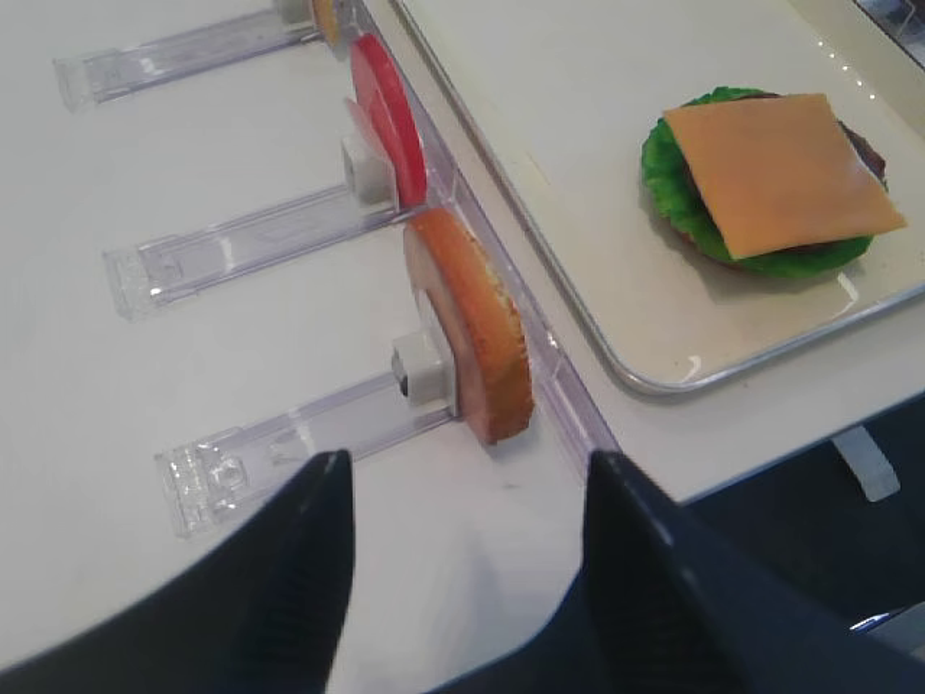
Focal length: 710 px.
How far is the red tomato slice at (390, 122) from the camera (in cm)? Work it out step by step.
Actual span ≈ 7.8 cm
Edge pixels: (360, 38), (419, 203)
Span in pixels = sqrt((419 - 360)^2 + (203 - 38)^2) = 175 px
Depth = focal length * actual span / span in pixels = 710 * 7.8 / 175 = 31.6 cm
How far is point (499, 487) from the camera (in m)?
0.31
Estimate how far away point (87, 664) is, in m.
0.06
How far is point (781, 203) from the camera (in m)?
0.32
